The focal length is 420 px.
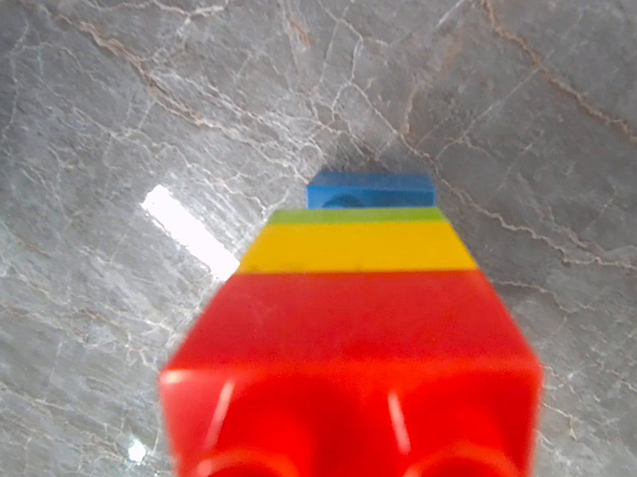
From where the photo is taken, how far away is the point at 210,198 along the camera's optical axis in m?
0.13

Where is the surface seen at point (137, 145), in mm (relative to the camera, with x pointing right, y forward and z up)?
(-51, 126, 25)

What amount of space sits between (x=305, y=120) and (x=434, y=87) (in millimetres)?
36

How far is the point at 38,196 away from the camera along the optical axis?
136 mm

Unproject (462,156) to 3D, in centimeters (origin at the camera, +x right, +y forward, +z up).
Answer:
(4.0, 11.3, 2.1)

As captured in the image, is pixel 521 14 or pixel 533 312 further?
pixel 533 312

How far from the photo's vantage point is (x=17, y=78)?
126mm

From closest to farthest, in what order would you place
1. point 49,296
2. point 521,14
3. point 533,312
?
point 521,14 < point 533,312 < point 49,296

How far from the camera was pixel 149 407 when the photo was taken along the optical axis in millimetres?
154

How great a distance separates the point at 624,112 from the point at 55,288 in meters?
0.17

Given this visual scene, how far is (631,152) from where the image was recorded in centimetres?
10.6

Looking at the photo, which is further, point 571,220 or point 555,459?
point 555,459

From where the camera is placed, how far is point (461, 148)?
0.369 feet

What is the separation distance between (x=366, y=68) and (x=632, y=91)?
69 millimetres

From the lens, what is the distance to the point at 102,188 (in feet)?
0.43

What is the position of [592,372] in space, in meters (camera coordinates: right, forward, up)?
(0.087, 0.126, -0.040)

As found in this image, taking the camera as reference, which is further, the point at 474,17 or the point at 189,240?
the point at 189,240

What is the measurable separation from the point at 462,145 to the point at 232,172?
65mm

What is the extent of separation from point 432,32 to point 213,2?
5.7 cm

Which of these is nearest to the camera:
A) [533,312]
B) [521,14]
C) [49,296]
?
[521,14]

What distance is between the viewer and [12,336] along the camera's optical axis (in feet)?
0.50

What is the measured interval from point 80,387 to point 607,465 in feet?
0.60

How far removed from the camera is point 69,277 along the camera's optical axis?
14.3cm
